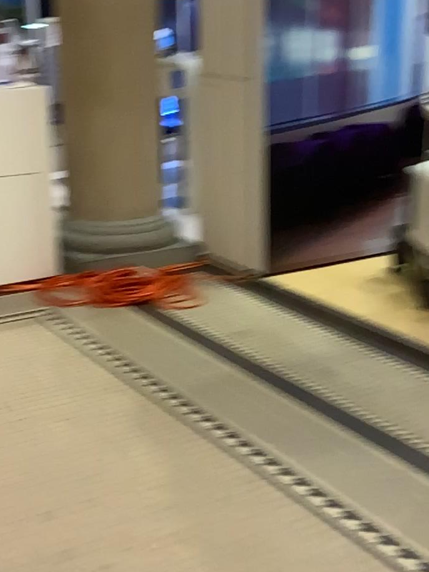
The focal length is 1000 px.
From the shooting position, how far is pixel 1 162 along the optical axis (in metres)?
4.93

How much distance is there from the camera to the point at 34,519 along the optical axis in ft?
9.36

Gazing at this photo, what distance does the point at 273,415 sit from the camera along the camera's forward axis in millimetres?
3505

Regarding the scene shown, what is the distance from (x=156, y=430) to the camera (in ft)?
11.2

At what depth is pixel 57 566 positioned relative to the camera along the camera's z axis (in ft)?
8.59

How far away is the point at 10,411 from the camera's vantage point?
11.8 ft

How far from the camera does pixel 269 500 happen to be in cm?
293

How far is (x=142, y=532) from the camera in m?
2.77
